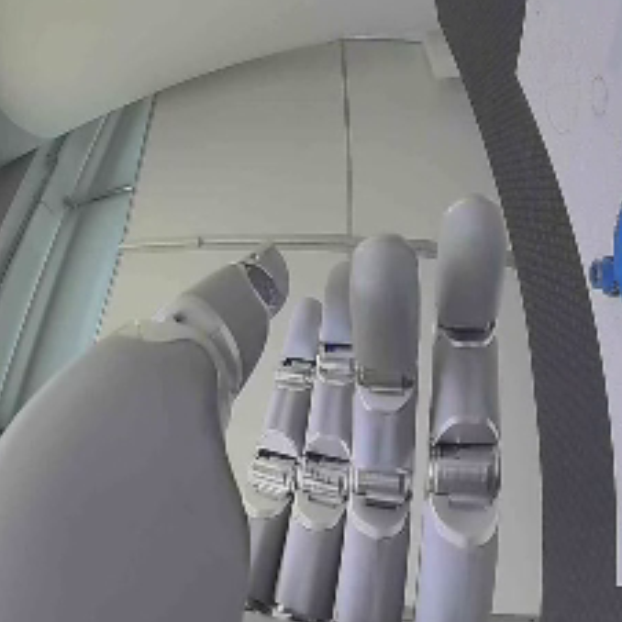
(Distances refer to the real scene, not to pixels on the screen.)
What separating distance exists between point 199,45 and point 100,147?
1.203 m

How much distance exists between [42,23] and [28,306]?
116.9cm

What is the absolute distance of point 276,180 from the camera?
1365 mm

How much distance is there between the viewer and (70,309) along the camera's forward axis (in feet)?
4.982

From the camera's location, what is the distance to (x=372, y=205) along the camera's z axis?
4.131 ft

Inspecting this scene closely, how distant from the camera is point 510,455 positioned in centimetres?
97.3

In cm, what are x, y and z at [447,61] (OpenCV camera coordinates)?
(52.3, -72.2, 127.7)

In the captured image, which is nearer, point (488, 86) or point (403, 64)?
point (488, 86)

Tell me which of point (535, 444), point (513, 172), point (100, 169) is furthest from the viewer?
point (100, 169)

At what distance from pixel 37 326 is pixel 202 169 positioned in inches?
41.33

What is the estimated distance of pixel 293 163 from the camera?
54.22 inches

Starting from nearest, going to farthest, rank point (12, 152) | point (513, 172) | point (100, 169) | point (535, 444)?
point (513, 172) < point (535, 444) < point (12, 152) < point (100, 169)

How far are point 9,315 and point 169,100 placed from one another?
3.942ft

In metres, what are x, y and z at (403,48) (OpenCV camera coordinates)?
(0.436, -0.903, 1.524)

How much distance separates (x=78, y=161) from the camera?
1873mm

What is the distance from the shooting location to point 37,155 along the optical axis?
158.1 cm

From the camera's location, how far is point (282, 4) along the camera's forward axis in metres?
1.027

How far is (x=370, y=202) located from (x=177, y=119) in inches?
38.02

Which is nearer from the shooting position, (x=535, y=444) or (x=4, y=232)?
(x=535, y=444)

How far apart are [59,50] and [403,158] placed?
1258mm

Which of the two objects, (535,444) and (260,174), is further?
(260,174)

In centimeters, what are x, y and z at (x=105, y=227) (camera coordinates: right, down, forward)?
(-99.7, -37.2, 166.7)

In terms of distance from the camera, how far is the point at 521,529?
901mm
